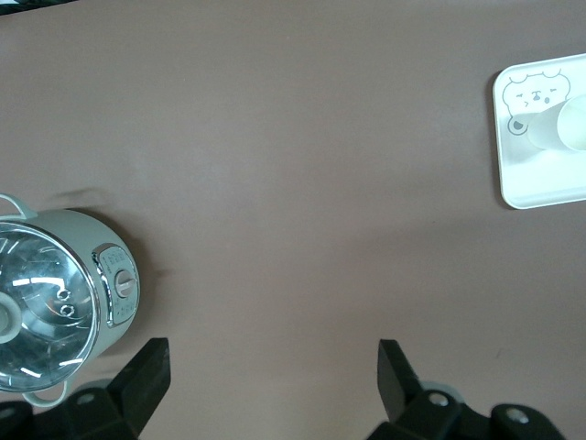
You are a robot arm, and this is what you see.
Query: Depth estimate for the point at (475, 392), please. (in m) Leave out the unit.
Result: 0.610
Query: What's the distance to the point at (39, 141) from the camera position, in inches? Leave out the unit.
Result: 22.8
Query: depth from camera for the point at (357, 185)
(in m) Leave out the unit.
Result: 0.573
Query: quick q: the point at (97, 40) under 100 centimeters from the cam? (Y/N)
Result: Y.
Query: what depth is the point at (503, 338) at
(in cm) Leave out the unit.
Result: 59.7
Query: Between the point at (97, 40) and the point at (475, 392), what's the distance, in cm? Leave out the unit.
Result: 85.5
